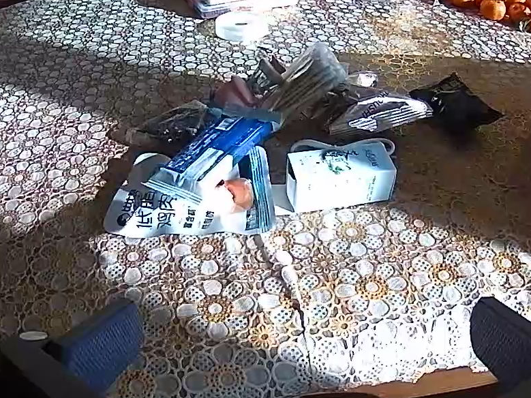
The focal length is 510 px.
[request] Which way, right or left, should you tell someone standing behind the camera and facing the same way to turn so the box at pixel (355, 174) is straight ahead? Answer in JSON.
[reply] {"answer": "right"}
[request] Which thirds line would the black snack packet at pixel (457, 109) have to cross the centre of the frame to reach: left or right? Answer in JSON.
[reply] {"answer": "left"}
